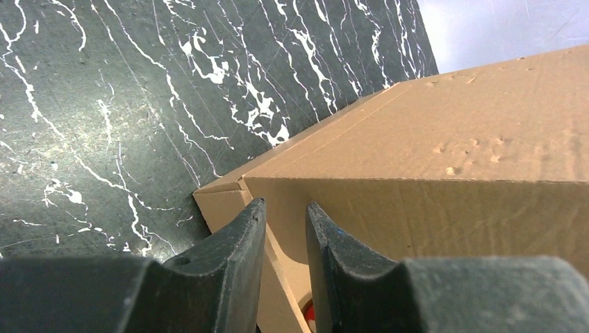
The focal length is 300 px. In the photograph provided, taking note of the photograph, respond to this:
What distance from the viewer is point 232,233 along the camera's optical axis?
0.318ft

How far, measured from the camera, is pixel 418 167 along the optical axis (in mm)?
119

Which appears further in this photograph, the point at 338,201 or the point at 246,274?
the point at 338,201

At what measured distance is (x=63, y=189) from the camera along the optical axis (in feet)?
0.545

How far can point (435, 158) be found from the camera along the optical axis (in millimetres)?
123

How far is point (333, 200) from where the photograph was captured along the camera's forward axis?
0.452ft

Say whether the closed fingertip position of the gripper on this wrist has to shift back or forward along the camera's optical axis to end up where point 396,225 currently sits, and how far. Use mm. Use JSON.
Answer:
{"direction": "back", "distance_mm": 25}

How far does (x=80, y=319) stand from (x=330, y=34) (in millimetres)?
387

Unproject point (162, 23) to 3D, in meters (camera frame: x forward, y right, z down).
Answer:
(0.217, -0.092, -0.107)

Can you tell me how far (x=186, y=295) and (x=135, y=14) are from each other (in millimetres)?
220

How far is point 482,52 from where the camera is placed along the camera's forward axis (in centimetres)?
59.9

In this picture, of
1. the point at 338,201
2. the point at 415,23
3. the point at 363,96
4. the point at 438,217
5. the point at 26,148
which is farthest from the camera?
the point at 415,23

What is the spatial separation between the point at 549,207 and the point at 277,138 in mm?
218

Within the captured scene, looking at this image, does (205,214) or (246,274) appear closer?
(246,274)

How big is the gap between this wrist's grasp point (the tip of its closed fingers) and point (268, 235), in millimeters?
34

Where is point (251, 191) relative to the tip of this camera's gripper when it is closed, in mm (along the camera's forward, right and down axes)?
(23, -19, -5)

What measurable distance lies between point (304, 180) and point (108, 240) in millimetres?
126

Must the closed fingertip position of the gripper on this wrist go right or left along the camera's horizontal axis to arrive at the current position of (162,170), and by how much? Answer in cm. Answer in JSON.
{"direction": "left", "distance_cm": 8.4}

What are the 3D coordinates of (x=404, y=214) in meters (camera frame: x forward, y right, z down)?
(0.120, 0.046, 0.018)

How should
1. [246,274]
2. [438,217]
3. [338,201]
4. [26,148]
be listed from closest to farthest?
[246,274] < [438,217] < [338,201] < [26,148]

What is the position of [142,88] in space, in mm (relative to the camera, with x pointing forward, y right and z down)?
(202, -99, -55)

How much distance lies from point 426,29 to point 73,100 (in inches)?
26.14

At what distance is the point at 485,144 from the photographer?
0.122 m

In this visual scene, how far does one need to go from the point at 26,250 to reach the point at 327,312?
16.5 centimetres

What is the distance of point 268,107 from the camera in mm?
281

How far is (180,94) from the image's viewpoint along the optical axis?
221 millimetres

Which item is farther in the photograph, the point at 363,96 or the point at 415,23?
the point at 415,23
